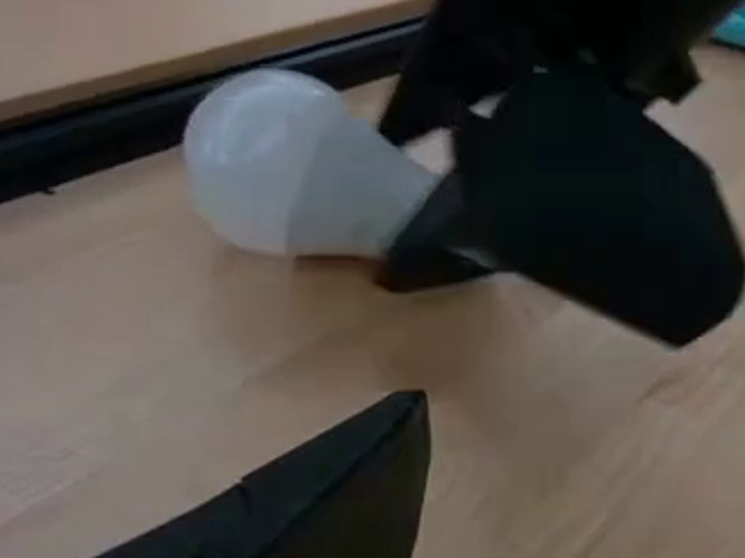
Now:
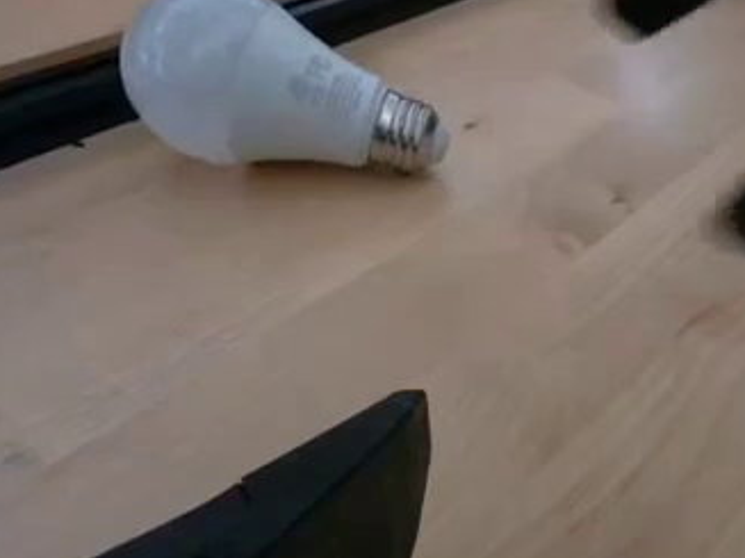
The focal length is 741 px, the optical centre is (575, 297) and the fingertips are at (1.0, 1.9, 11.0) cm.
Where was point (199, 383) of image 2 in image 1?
[157, 444]
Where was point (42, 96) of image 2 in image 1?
[23, 142]
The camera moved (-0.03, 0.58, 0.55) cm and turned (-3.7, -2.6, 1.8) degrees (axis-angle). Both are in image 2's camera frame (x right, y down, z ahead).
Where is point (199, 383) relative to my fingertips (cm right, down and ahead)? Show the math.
Same point in image 1: (157, 444)
Lens distortion: small, but the point shifts too little to triangulate reliably
Estimated depth ≈ 17.3 cm
Right of the camera = (x − centre x) × depth ÷ focal length = (199 − 575) × 17.3 ÷ 741 = -8.8 cm
Down from the camera = (y − centre y) × depth ÷ focal length = (383 − 297) × 17.3 ÷ 741 = 2.0 cm
Offset = (right, down, depth) − fingertips = (-8.8, 2.0, 17.3) − (1.0, 1.9, 11.0) = (-9.8, 0.1, 6.3) cm
Between the fingers? no
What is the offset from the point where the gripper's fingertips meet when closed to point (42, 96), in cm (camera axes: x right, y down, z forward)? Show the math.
Same point in image 1: (23, 142)
Lens distortion: too large to triangulate
Estimated depth ≈ 24.5 cm
Right of the camera ≈ -17.9 cm
Down from the camera ≈ -6.7 cm
Offset = (right, down, depth) − fingertips = (-17.9, -6.7, 24.5) − (1.0, 1.9, 11.0) = (-18.9, -8.6, 13.5) cm
Between the fingers? no
